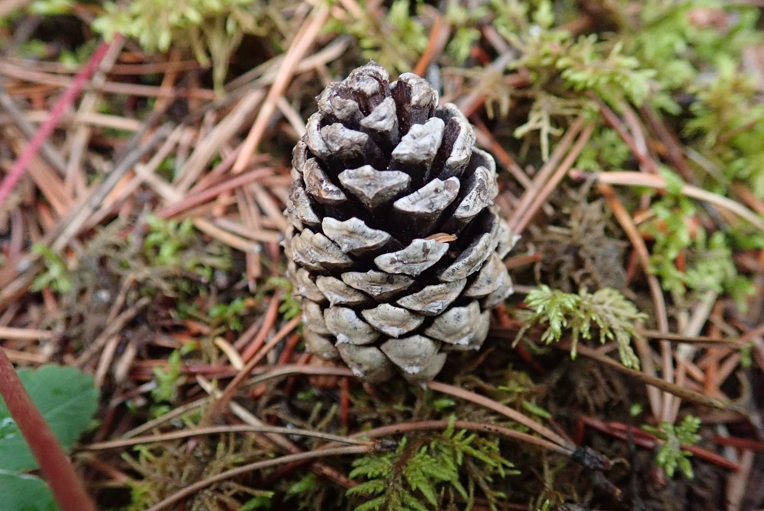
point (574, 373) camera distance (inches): 3.9
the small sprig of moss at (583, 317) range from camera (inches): 3.7
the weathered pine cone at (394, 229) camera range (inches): 3.2
